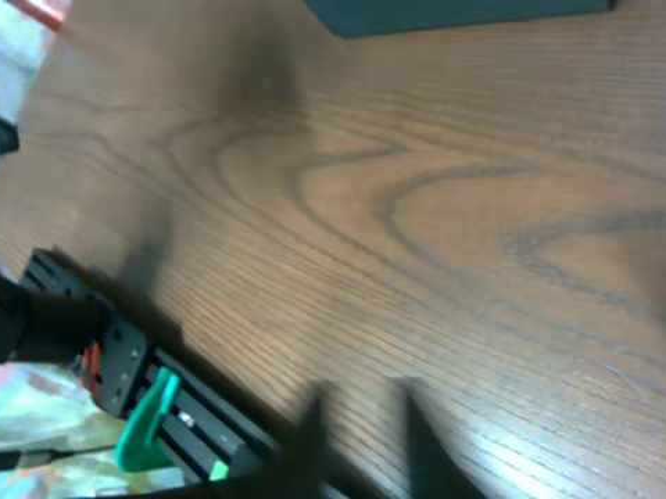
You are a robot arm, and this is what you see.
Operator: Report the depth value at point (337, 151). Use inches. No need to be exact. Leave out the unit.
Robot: 14
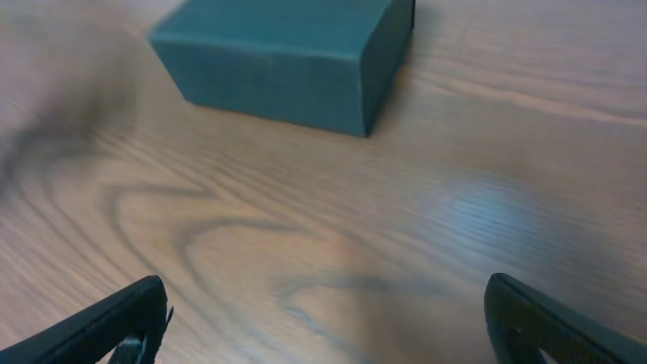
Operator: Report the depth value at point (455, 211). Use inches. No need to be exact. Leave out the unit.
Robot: 9
